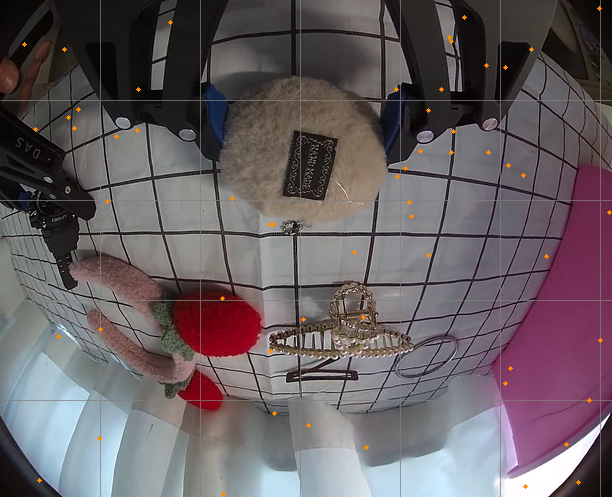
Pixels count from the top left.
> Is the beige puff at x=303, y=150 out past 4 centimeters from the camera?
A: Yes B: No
A
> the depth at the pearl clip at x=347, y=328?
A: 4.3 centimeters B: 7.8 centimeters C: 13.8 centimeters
C
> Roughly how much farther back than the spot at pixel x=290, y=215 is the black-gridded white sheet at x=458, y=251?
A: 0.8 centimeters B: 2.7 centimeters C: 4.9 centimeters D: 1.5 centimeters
C
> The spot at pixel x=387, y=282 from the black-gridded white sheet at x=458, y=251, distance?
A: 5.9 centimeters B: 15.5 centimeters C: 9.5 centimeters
A
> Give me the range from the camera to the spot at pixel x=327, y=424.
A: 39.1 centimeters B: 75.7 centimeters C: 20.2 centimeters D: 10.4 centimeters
C
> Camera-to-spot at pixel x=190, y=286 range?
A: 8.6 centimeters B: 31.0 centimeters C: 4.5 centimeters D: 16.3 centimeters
D
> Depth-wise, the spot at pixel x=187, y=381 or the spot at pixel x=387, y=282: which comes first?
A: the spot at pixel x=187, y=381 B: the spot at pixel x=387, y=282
B
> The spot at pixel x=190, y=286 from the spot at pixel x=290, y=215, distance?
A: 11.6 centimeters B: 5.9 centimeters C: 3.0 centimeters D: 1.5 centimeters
A
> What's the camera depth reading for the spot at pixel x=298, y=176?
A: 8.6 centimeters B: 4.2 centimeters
A
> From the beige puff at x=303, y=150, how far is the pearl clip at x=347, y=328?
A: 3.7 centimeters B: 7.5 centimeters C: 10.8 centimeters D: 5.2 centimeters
C
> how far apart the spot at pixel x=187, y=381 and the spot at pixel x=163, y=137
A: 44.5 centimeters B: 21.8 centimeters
B
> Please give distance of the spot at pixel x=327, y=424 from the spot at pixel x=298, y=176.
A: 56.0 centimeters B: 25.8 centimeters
B
